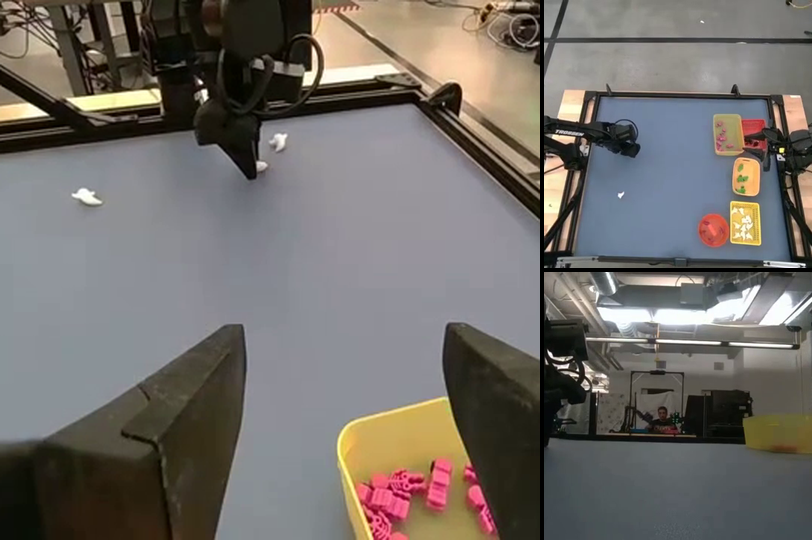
Q: how far are the fingertips from the yellow tray at (419, 434) (centimetres)? Tell me briefly. -> About 21.1 centimetres straight-line.
